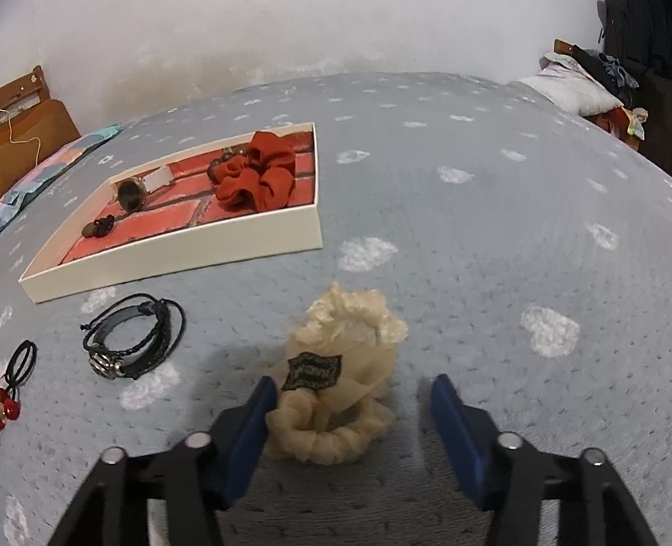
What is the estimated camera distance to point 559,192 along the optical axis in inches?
10.27

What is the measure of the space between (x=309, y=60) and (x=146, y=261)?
51.86 inches

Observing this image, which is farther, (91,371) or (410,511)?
(91,371)

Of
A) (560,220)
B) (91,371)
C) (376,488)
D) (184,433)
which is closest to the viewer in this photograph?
(376,488)

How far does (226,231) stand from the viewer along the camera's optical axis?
0.196 m

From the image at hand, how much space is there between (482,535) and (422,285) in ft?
0.439

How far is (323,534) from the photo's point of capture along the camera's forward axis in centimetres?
8.1

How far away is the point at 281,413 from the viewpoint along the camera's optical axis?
0.310 feet

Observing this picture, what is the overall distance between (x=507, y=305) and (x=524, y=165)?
10.20 inches

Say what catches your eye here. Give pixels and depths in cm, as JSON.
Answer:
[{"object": "red scrunchie", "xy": [261, 174], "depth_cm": 27.6}, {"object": "cream scrunchie", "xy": [342, 376], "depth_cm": 10.7}]

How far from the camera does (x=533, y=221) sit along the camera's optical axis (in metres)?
0.218

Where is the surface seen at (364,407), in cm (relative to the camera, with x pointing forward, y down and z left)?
(10.3, 4.7, -1.0)

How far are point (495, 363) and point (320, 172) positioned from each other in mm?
256

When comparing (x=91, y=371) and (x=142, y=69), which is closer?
(x=91, y=371)

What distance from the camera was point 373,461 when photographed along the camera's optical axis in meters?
0.102

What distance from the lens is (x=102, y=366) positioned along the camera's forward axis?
13.7 centimetres

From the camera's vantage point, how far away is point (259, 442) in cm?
8.5

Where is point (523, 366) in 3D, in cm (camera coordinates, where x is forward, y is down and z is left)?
(12.5, 4.3, -8.9)
